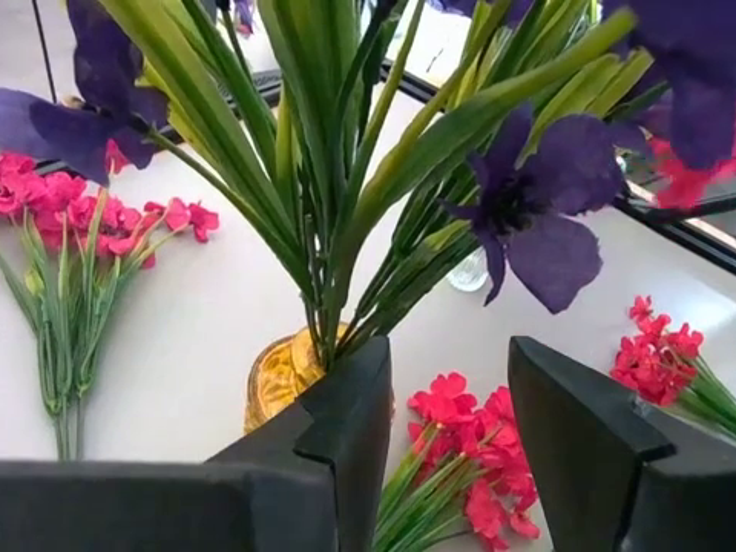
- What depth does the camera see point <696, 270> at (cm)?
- 65.8 cm
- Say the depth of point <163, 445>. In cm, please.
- 27.7 cm
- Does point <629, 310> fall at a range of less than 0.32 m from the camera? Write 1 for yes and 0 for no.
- 0
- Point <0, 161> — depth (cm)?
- 34.7 cm
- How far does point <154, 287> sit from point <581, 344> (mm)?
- 368 mm
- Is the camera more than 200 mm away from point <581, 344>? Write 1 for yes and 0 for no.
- 1
